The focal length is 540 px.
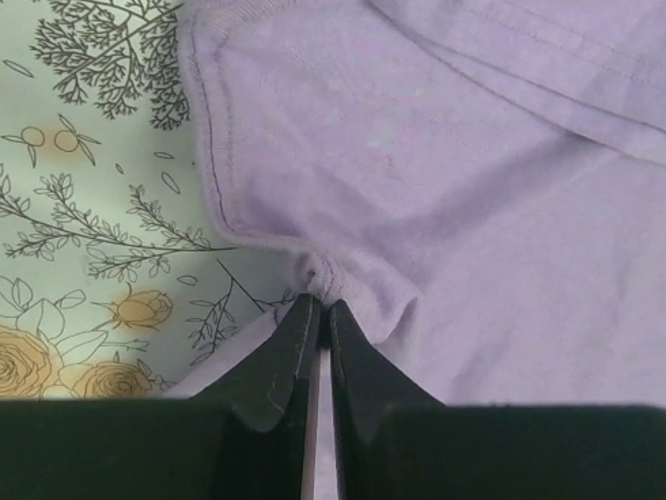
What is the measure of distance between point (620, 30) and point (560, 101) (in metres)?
0.030

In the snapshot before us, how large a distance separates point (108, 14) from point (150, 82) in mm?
21

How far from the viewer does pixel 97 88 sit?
153mm

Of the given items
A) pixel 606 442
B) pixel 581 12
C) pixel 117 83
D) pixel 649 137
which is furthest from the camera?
pixel 649 137

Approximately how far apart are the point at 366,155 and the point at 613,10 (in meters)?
0.096

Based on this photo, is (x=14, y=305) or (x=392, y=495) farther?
(x=14, y=305)

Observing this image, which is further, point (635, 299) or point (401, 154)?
point (635, 299)

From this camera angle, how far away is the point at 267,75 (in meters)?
0.159

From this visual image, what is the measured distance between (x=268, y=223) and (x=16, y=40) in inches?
3.54

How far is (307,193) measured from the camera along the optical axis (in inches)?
7.24

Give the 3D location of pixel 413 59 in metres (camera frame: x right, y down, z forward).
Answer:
(0.026, -0.061, 0.170)

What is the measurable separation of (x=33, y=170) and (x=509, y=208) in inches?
6.63

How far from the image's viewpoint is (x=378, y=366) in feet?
0.306

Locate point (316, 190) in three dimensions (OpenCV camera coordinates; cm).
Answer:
(-0.6, -2.0, 18.5)

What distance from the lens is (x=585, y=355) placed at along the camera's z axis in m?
0.278

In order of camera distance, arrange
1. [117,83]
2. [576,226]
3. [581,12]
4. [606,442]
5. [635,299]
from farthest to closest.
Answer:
[635,299]
[576,226]
[581,12]
[117,83]
[606,442]

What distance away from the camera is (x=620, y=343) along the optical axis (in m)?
0.280

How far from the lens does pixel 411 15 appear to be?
0.158 m

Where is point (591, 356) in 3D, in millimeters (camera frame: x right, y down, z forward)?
(136, 56, 280)

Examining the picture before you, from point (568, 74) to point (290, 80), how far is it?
0.099 metres

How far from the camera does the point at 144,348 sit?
204mm

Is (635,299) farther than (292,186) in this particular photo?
Yes

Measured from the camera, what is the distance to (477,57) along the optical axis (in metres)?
0.172
